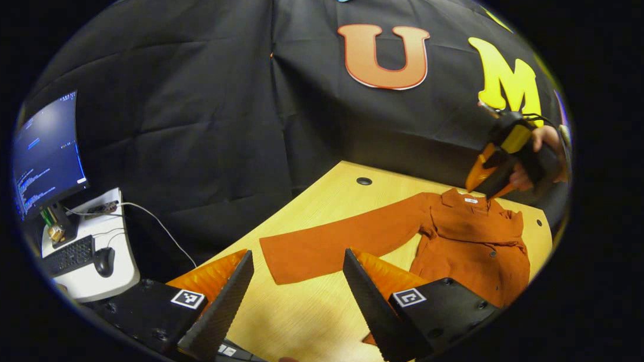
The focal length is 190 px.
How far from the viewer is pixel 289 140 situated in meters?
0.733

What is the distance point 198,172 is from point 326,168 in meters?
0.516

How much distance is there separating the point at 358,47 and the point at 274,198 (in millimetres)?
773

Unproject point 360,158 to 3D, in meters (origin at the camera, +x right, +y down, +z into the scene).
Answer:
(0.154, -0.097, 0.725)

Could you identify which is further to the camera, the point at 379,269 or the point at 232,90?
the point at 232,90

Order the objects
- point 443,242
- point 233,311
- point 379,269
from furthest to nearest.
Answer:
point 443,242, point 379,269, point 233,311

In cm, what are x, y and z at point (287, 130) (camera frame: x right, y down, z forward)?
(-13.4, -22.9, 70.9)

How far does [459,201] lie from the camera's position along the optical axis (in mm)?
464

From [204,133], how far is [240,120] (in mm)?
141

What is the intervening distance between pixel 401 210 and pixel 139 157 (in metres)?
0.844

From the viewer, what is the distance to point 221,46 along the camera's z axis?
0.424 m

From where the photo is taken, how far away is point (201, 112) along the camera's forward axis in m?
0.500

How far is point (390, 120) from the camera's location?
0.561m

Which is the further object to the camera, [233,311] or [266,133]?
[266,133]

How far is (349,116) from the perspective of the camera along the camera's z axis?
2.020 feet

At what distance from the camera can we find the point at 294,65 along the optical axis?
56.5cm

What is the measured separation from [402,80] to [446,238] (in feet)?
1.703

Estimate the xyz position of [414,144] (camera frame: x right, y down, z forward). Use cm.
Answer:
(31.6, -13.6, 56.9)

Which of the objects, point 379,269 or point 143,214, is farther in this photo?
point 143,214

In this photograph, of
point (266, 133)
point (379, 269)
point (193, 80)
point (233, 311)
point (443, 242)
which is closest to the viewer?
point (233, 311)

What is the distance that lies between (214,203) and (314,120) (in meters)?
0.541

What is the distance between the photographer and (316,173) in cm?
81.6

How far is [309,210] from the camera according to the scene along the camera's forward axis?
47.1 cm
